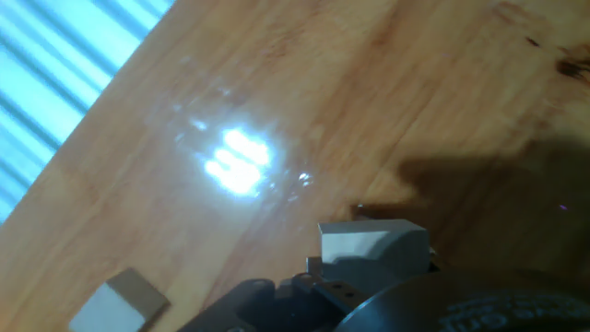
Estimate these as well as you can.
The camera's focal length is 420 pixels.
the spot at (510,142) distance from the spot at (416,145) (inches) = 3.5
distance camera to the spot at (510,142) (inches) = 15.6
the spot at (127,112) camera range (inches) = 15.9
the spot at (107,136) distance to camera (inches) = 15.9
